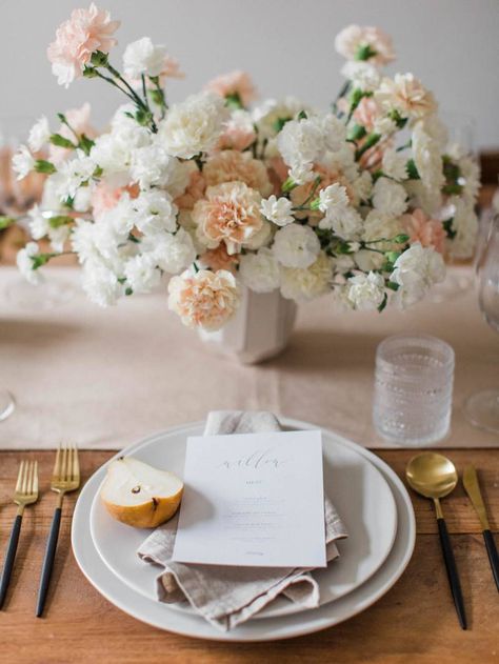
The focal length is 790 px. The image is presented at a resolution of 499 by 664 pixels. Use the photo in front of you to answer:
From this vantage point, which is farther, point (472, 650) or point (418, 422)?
point (418, 422)

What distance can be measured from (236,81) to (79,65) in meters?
0.37

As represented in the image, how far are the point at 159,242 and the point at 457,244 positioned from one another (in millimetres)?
448

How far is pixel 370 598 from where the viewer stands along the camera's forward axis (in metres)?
0.75

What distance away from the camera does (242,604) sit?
726 mm

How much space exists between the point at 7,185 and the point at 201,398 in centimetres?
61

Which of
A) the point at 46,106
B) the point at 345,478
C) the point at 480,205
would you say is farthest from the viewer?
the point at 46,106

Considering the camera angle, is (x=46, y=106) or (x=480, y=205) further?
(x=46, y=106)

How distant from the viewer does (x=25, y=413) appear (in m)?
1.10

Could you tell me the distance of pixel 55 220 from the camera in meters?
1.12

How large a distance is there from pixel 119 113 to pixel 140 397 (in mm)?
398

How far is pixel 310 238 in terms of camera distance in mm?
985

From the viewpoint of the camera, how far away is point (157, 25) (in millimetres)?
1836

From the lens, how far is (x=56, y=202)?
3.76 ft

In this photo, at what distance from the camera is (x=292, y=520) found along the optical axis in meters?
0.81

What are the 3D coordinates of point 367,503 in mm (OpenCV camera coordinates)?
(131, 190, 870)

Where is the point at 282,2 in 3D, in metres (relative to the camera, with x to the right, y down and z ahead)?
(0.09, -0.91, 2.16)

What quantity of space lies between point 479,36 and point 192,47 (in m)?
0.82

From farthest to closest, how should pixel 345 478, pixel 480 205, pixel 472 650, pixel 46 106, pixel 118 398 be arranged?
pixel 46 106 > pixel 480 205 > pixel 118 398 > pixel 345 478 > pixel 472 650

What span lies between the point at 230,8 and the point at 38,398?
55.8 inches

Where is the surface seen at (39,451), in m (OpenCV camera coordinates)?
(-0.27, 0.16, 1.02)

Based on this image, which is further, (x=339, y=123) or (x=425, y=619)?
(x=339, y=123)

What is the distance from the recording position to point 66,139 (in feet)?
3.44
